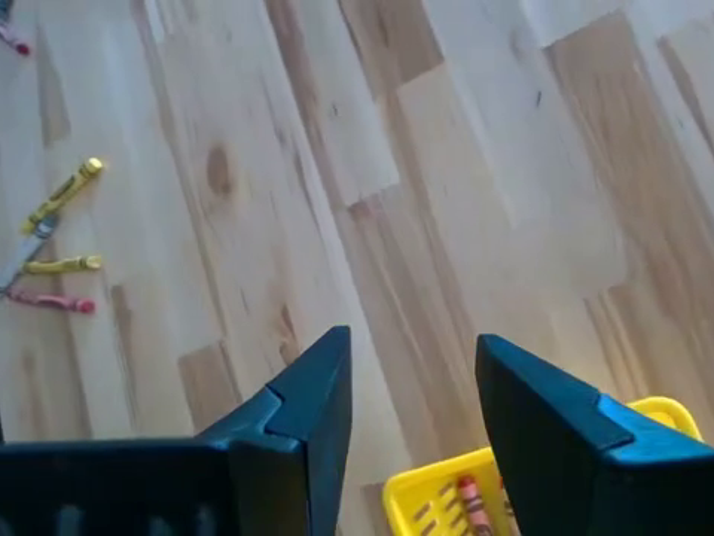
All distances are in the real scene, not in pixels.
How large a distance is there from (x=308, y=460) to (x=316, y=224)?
219mm

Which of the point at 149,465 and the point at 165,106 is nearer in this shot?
the point at 149,465

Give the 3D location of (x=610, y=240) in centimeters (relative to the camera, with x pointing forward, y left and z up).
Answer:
(21.2, -11.4, 1.2)

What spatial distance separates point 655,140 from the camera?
0.21m

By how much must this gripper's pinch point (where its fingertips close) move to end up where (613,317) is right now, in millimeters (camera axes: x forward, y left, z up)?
(101, -98, -4)

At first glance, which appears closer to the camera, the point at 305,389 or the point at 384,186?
the point at 305,389

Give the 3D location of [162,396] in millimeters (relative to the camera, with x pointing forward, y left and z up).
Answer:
(315, 124, -82)

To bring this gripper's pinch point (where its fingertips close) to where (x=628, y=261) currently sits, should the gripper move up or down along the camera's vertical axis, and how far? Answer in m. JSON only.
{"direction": "up", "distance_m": 0.022}

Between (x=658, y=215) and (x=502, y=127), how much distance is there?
82 mm

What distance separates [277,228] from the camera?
287 mm

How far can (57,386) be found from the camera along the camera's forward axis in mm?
357

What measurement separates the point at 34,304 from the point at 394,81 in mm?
313

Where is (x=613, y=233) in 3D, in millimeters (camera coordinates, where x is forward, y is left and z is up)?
(211, -116, 16)

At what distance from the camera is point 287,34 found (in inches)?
11.56

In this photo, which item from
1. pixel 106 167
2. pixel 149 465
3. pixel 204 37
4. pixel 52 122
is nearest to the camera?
pixel 149 465

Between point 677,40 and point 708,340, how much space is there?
5.17 inches

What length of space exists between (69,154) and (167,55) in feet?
0.36

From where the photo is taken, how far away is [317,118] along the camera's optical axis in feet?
0.92

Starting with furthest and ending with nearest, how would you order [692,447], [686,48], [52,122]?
[52,122] → [686,48] → [692,447]

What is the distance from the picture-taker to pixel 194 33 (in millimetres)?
326

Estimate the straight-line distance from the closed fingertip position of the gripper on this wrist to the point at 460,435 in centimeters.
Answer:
14.5

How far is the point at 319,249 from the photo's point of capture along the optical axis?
0.899 feet

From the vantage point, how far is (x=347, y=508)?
0.26m

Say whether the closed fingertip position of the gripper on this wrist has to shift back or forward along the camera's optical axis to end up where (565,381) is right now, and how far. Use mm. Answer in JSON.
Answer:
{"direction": "back", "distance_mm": 30}

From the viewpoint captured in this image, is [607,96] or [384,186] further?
[384,186]

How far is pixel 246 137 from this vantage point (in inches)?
11.85

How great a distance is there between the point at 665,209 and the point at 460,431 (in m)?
0.14
